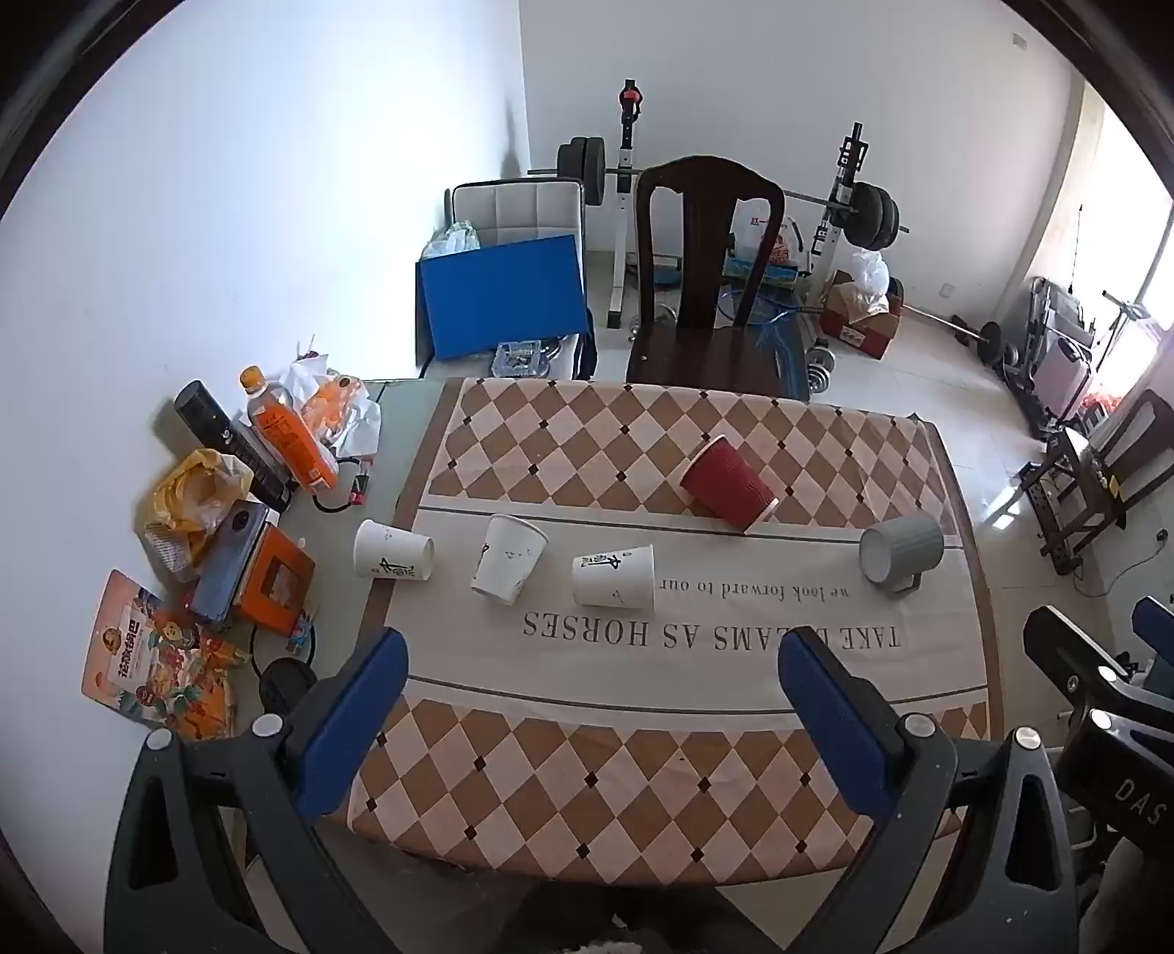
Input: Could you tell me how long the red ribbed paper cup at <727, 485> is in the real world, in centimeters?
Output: Best guess, 11.5 centimeters.
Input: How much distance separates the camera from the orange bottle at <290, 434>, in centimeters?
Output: The depth is 50.1 centimeters.
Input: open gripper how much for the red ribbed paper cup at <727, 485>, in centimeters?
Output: Just about 7.7 centimeters.
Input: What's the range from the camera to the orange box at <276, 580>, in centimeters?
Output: 46.0 centimeters.
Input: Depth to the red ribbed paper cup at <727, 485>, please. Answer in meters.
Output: Approximately 0.532 meters.
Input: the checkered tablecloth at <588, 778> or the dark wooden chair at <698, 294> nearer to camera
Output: The nearer one is the checkered tablecloth.
